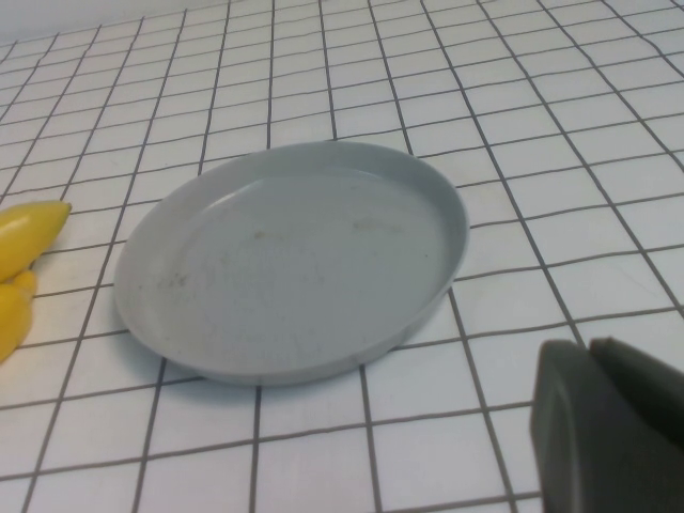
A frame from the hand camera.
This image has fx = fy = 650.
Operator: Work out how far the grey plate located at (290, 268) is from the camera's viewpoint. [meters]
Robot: 0.356 meters
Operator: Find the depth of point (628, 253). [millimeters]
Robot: 328 millimeters
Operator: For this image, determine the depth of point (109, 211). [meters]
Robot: 0.434 meters
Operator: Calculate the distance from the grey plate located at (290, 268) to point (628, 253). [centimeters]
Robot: 17.5 centimeters
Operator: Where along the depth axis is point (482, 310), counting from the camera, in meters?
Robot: 0.313 meters
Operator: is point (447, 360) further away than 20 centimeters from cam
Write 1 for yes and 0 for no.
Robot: 1
